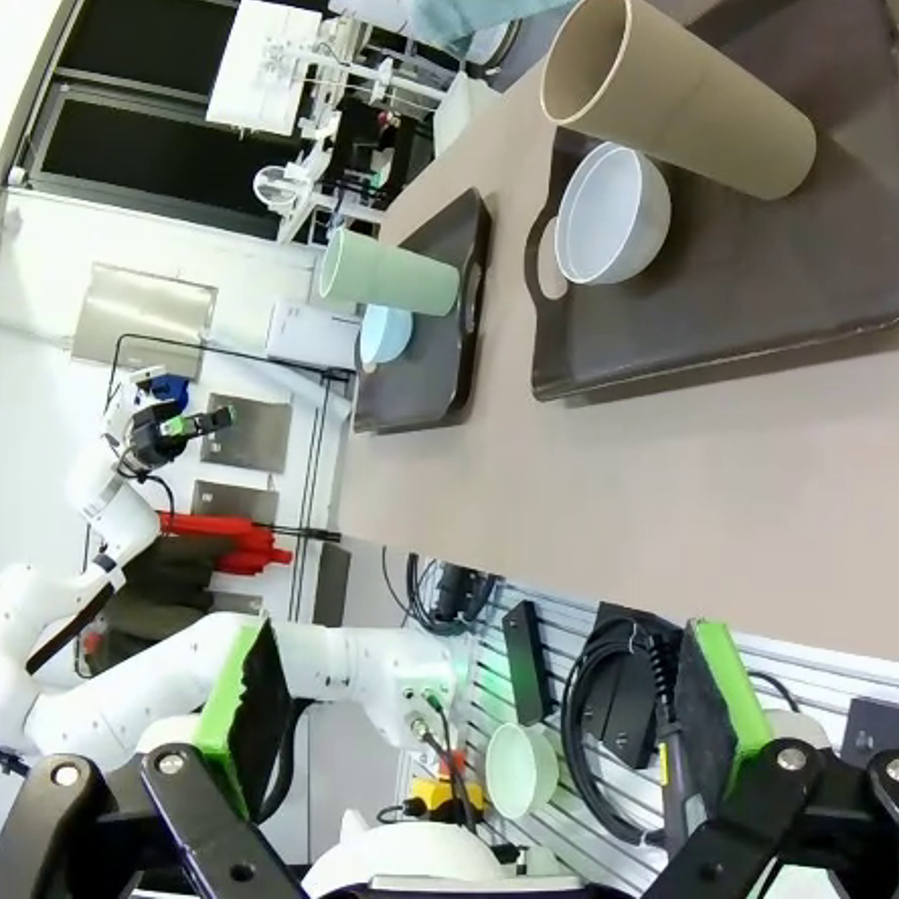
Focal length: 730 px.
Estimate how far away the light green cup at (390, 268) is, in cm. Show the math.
Actual size ≈ 7.0 cm
Opposite edges: (385, 304), (394, 246)
Size in pixels = √((394 − 385)² + (304 − 246)²) = 59 px
Depth = focal length × actual size / size in pixels = 730 × 7.0 / 59 = 86.6 cm
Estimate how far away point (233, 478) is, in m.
4.18
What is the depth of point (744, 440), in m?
0.44
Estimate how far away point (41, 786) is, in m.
0.08
